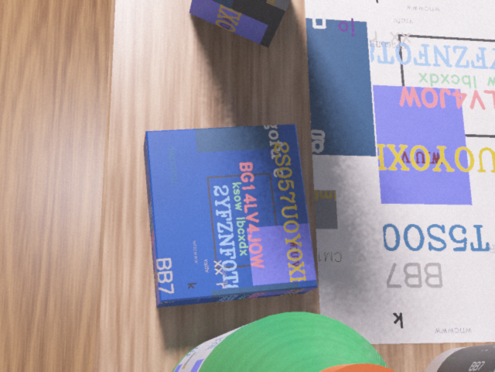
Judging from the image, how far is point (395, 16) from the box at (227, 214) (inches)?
6.2 inches
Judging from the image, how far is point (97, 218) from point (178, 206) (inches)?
30.1 inches
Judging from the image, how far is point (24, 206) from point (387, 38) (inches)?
30.5 inches
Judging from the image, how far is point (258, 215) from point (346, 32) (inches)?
4.9 inches
